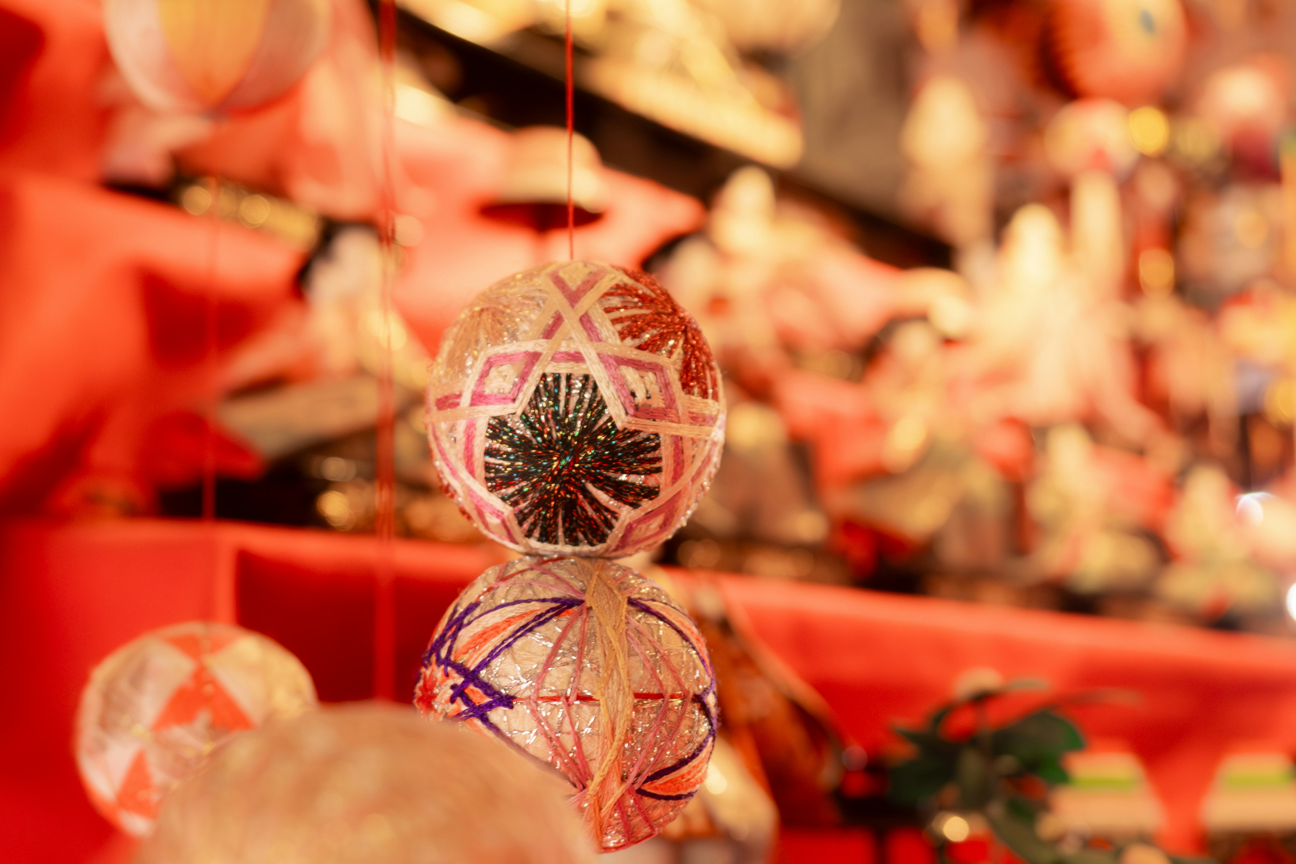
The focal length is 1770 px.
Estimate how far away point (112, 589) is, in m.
0.588
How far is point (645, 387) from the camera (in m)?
0.390
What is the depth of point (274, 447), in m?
0.687
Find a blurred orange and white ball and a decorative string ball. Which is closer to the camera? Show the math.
Blurred orange and white ball: pixel (175, 710), depth ≈ 46.3 cm
Decorative string ball: pixel (581, 684), depth ≈ 38.4 cm
Comparison: 38.4 < 46.3
Closer: decorative string ball
